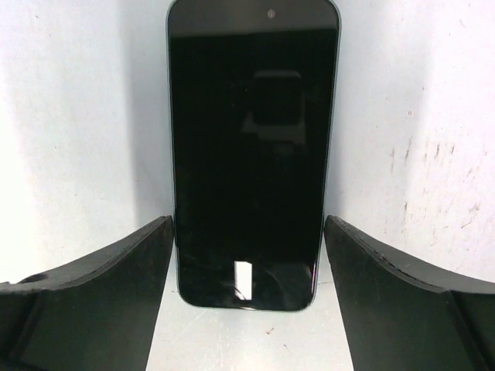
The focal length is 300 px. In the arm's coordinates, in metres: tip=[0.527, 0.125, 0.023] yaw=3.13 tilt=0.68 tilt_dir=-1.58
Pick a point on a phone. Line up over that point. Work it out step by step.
Phone: pixel (253, 62)
Spot straight below the gripper: (248, 222)
Gap right in the picture ≈ 0.002 m
Gap up in the picture ≈ 0.073 m
Picture right, in the arm's axes = (cos(yaw), sin(yaw)) = (cos(3.13), sin(3.13)) = (-1.000, 0.012)
Picture up, in the arm's axes = (-sin(yaw), cos(yaw)) = (-0.012, -1.000)
Move = gap right * picture right + gap up * picture up = 0.002 * (-1.000, 0.012) + 0.073 * (-0.012, -1.000) = (-0.003, -0.073) m
Goal = tip + move = (0.527, 0.125) + (-0.003, -0.073) = (0.524, 0.052) m
Length of the move = sqrt((-0.003)^2 + (-0.073)^2) = 0.073 m
Lined up already (within 0.02 m)? 0.073 >= 0.02, so no
